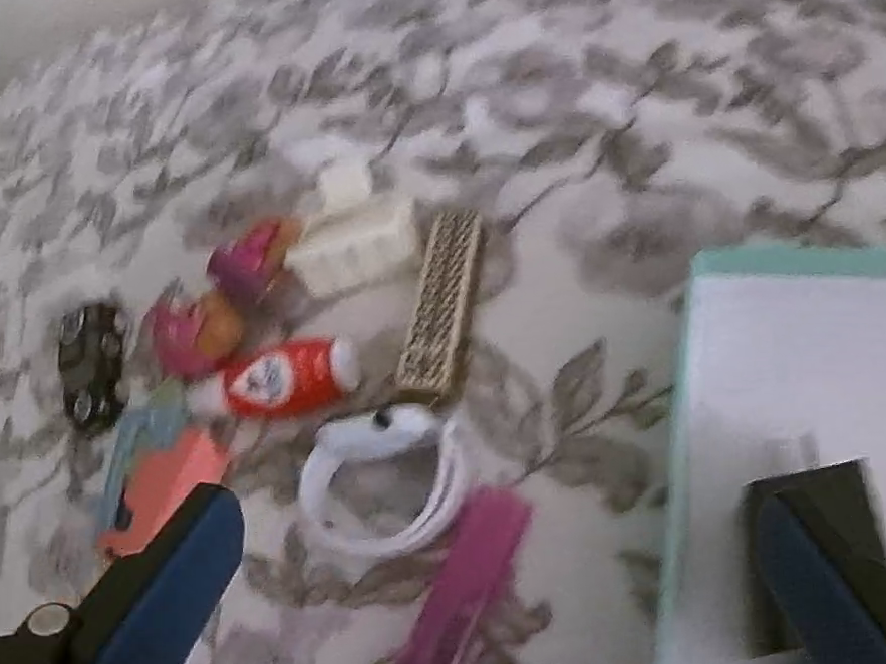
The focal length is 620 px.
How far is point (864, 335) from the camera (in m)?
0.20
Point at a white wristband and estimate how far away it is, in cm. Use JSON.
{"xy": [357, 440], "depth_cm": 19.2}
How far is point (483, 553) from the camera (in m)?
0.18
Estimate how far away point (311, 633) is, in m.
0.19
